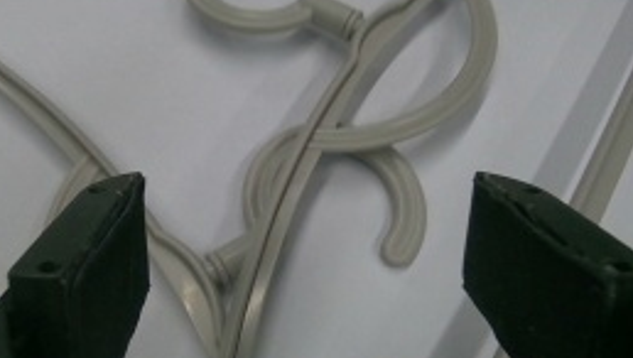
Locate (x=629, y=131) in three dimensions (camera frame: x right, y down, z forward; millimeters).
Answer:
(121, -19, 222)

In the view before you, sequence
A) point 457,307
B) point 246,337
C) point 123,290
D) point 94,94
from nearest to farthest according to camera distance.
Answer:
point 123,290
point 246,337
point 457,307
point 94,94

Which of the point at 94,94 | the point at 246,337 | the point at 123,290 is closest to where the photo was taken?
the point at 123,290

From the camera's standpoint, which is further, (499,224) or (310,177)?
(310,177)

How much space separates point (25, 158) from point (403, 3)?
0.544ft

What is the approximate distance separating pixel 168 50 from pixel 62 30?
0.156 ft

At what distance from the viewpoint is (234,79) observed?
0.215 metres

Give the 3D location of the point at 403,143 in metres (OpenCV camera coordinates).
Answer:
(0.033, -0.014, 0.210)

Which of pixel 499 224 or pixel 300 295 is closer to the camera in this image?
pixel 499 224

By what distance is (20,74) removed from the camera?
8.07 inches

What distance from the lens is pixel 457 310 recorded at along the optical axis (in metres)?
0.180

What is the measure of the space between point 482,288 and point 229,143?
0.122m

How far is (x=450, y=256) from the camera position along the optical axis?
0.619ft

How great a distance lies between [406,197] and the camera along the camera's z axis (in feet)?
0.644

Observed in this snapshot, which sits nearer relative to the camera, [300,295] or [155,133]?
[300,295]

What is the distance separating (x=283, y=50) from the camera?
22.6 centimetres

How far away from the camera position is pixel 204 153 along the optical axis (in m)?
0.197

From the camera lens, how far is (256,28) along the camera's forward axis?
0.718ft

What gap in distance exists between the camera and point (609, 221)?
0.663ft

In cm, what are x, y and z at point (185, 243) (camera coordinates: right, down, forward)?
(-4.5, 2.2, 17.9)

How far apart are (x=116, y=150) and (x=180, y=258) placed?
0.051 metres

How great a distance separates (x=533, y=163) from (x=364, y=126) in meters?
0.067

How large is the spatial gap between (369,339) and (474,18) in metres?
0.143
